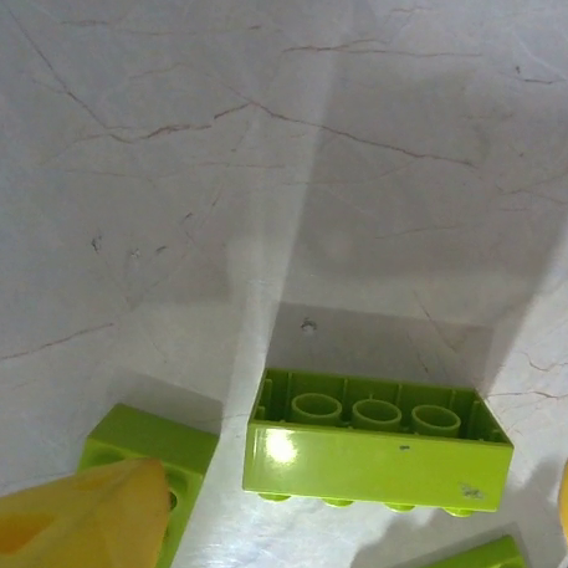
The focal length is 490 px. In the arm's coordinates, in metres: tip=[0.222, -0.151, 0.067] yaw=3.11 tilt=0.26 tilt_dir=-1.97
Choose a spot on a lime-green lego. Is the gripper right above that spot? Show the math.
Lime-green lego: at (377, 441)
Spot straight below the gripper: (352, 427)
Error right in the picture ~ 0.006 m
Error up in the picture ~ -0.003 m
Picture right, in the arm's axes = (cos(yaw), sin(yaw)) = (cos(3.11), sin(3.11)) = (-1.000, 0.032)
Picture up, in the arm's axes = (-sin(yaw), cos(yaw)) = (-0.032, -1.000)
Move = error right * picture right + error up * picture up = 0.006 * (-1.000, 0.032) + (-0.003) * (-0.032, -1.000) = (-0.006, 0.003) m
Goal = tip + move = (0.222, -0.151) + (-0.006, 0.003) = (0.216, -0.148) m
Length of the move = sqrt((-0.006)**2 + 0.003**2) = 0.007 m
Lined up (within 0.02 m)? 0.007 < 0.02, so yes
